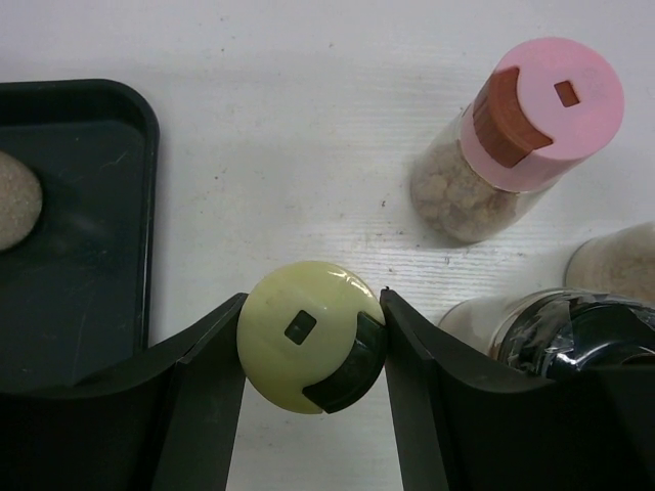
[INFO] the round yellow-green plastic cap seen at (307, 332) measured width: 0.044 m
[INFO] depth of the round yellow-green plastic cap seen at (307, 332): 0.117 m
[INFO] farther target (the beige-filled jar seen at (619, 261), the white table seen at (307, 123)): the white table
[INFO] further back: the black rectangular plastic tray seen at (72, 133) or the pink plastic cap seen at (542, 113): the black rectangular plastic tray
